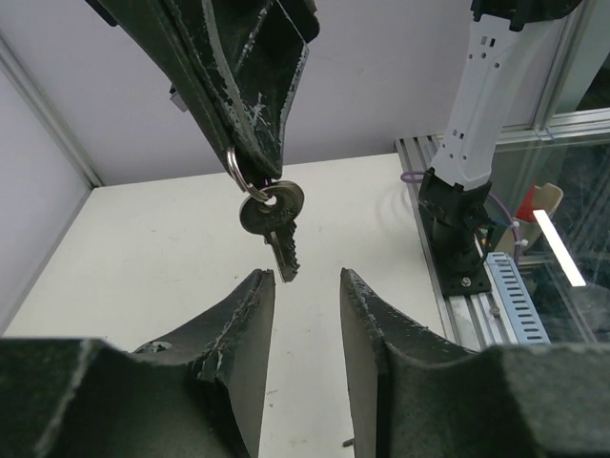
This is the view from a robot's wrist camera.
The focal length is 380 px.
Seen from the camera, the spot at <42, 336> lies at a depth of 602 millimeters.
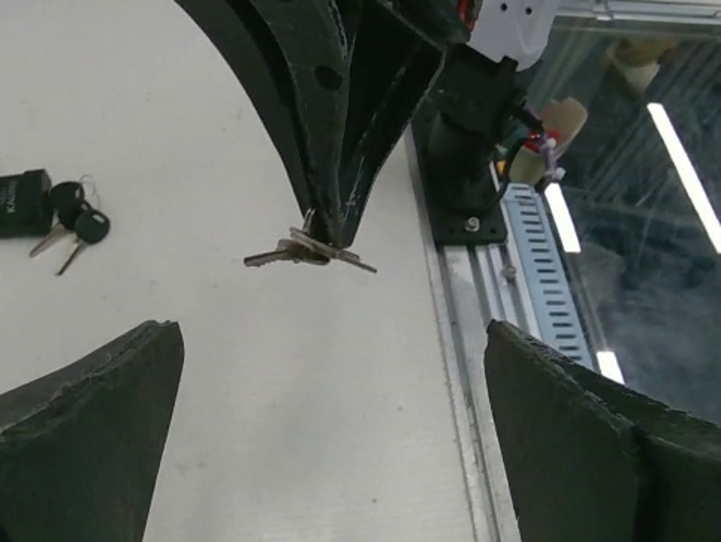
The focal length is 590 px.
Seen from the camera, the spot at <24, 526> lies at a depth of 75 millimeters.
